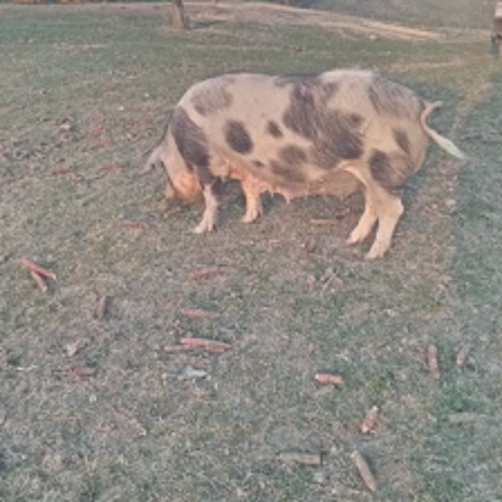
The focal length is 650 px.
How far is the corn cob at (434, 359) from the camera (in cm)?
217.2
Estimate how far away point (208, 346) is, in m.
2.666
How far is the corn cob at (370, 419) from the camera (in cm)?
220.5
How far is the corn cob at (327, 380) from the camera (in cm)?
243.4
